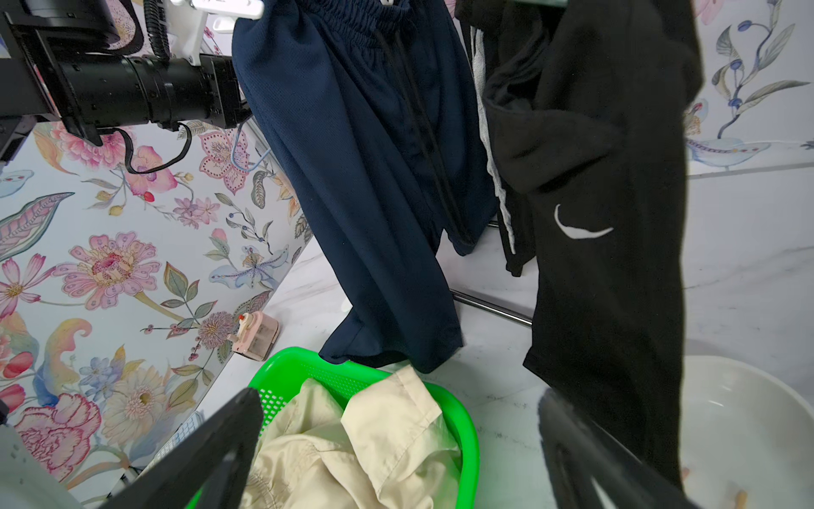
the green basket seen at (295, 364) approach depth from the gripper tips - 27.9 cm
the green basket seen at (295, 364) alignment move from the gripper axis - Left by 17.5 cm; down by 29.4 cm
